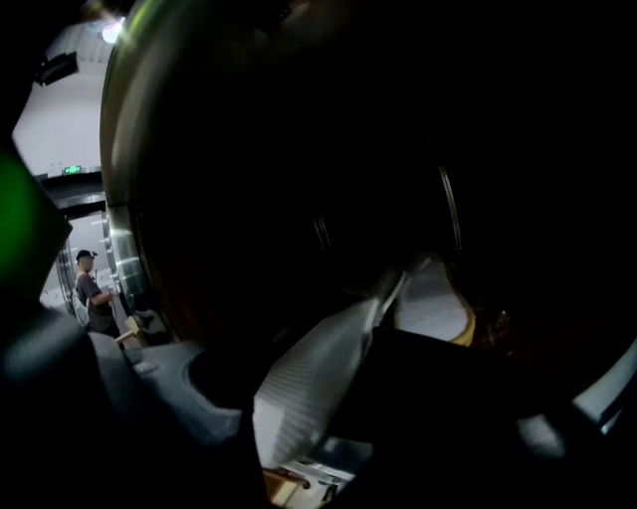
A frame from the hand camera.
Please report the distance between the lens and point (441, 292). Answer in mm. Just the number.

151

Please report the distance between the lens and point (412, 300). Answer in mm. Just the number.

167

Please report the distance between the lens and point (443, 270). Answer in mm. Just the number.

186

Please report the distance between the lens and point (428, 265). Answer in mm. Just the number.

212

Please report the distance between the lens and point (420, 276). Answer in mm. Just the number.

200

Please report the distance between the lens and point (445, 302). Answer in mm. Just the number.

134

